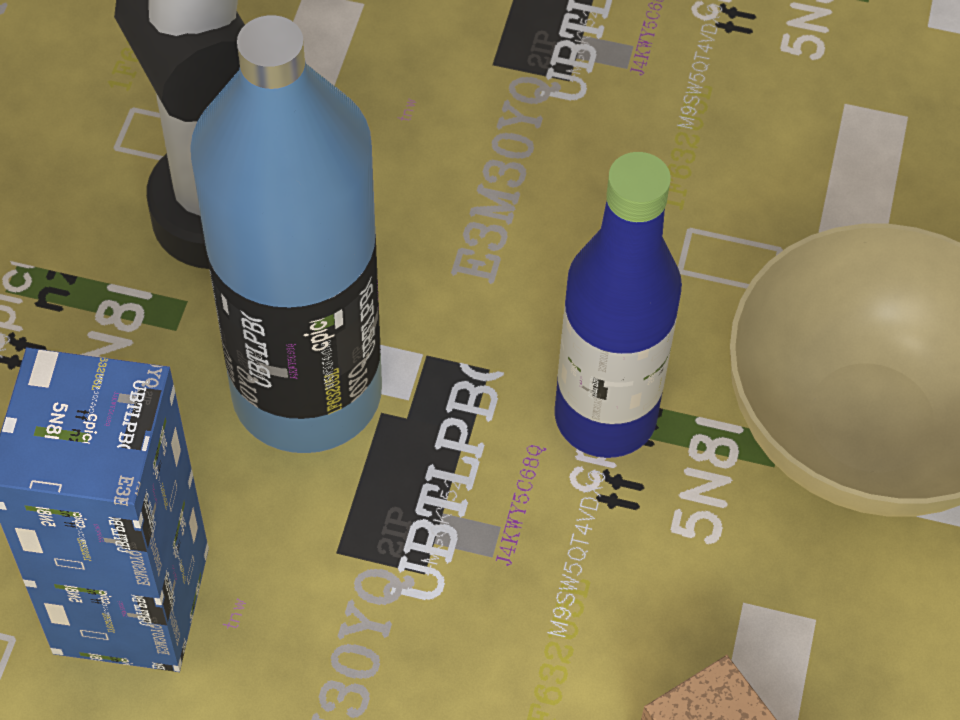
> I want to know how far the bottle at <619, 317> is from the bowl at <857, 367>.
22 cm
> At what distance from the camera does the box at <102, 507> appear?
95 cm
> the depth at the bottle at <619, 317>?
106 cm
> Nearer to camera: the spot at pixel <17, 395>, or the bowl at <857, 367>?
The spot at pixel <17, 395>
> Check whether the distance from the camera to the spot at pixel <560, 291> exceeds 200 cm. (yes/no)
No
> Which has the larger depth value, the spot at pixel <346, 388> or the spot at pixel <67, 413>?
The spot at pixel <346, 388>
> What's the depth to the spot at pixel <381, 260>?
125 cm
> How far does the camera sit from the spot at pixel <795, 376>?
121 cm
